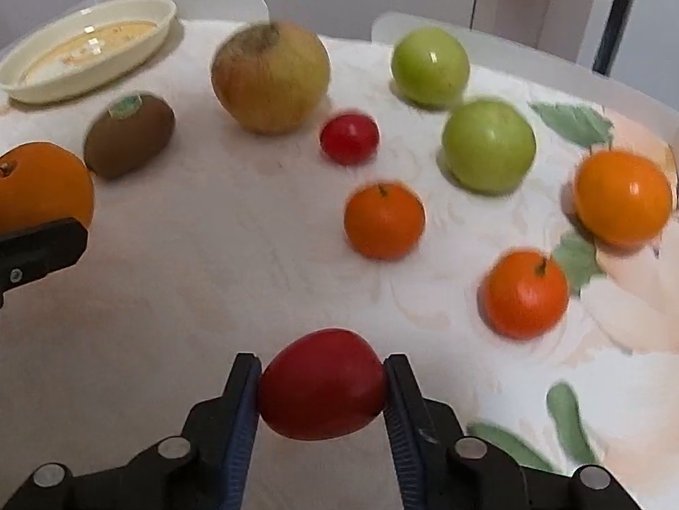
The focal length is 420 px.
Reading the scene left to right like a line of text, which comes first, the apple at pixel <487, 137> or the red fruit at pixel <322, 389>?
Answer:
The red fruit.
Putting the apple into the spot the red fruit at pixel <322, 389> currently occupies means moving it which way in the image, left or right?
Answer:
Left.
